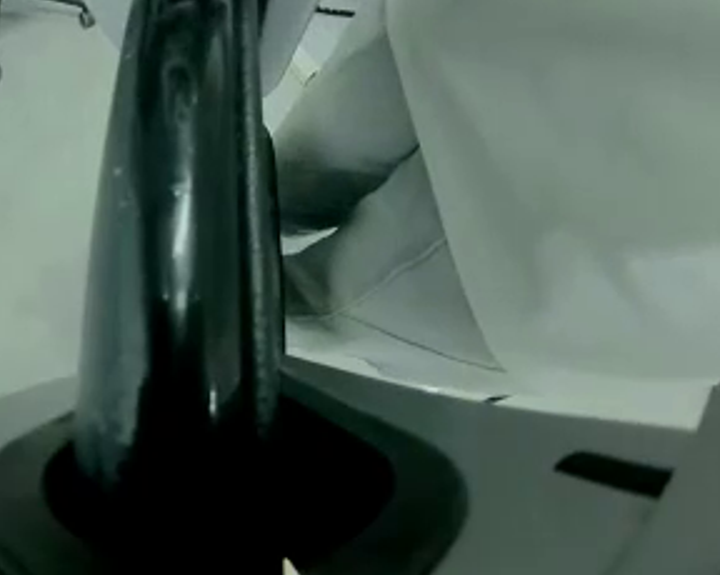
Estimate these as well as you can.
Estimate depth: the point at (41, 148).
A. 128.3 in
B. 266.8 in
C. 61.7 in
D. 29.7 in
D. 29.7 in
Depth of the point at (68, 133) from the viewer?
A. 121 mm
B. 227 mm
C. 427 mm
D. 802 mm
D. 802 mm
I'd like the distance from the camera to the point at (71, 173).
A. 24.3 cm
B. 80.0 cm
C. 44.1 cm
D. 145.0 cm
B. 80.0 cm
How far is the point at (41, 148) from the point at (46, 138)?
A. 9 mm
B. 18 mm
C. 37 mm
C. 37 mm
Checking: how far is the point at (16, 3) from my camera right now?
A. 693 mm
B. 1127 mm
A. 693 mm
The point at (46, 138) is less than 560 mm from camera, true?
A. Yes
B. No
B. No
